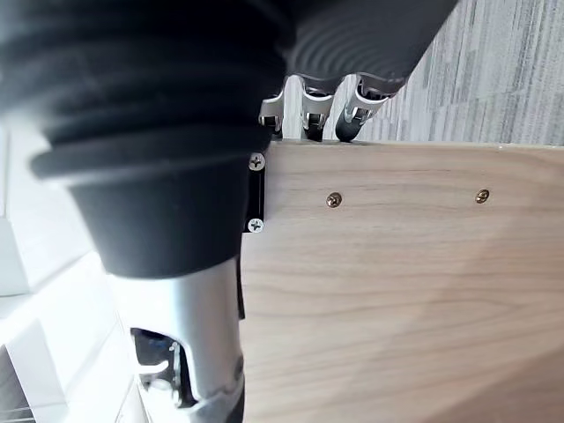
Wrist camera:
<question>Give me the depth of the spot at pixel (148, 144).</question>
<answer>Approx. 61 millimetres.</answer>
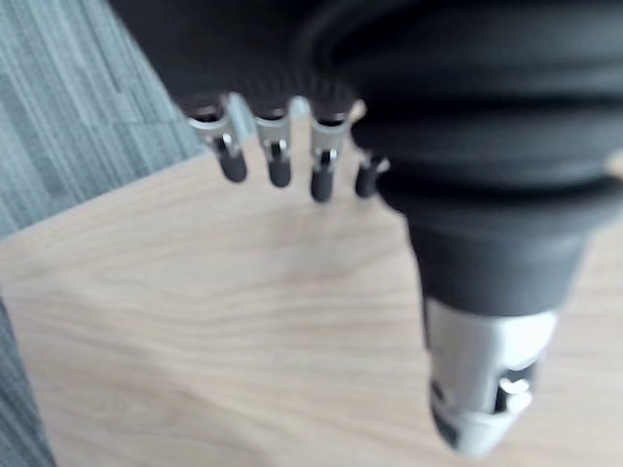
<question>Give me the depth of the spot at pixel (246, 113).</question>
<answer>Approx. 1070 millimetres.</answer>
